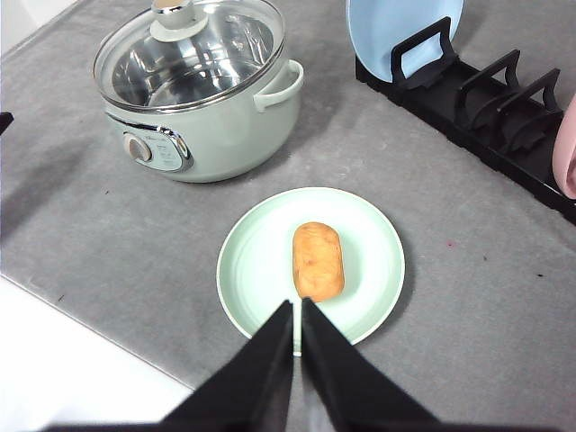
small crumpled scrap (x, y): small crumpled scrap not visible
distance from camera to the grey table located at (109, 226): 52.9 centimeters
pixel of the green plate: (256, 271)
black plate rack pixel: (504, 126)
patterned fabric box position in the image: not found
depth reading for the steamer located at (202, 100): 43.3 centimeters
